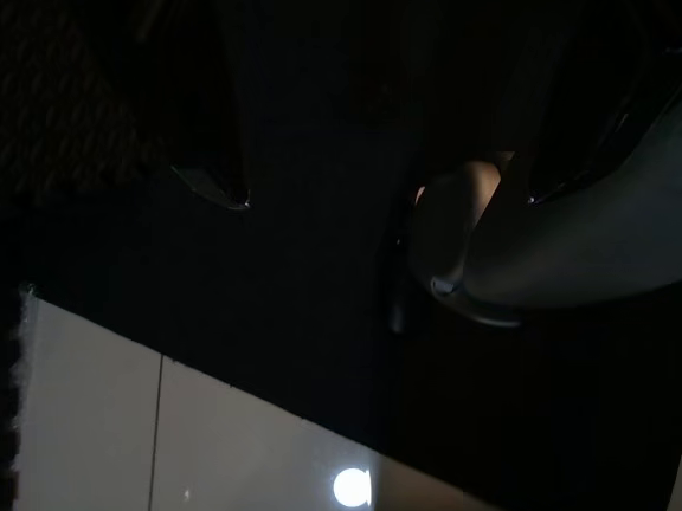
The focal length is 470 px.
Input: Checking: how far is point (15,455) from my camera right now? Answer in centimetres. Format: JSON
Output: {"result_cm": 60}
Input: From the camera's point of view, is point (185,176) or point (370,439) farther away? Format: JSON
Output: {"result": "point (370,439)"}
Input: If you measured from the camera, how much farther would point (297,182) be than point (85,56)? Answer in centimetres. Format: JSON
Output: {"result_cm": 13}
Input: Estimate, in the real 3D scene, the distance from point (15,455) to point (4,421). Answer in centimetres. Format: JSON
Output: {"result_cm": 6}
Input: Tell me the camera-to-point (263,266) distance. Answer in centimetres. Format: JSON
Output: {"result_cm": 62}
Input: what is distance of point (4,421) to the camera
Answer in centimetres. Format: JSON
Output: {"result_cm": 57}
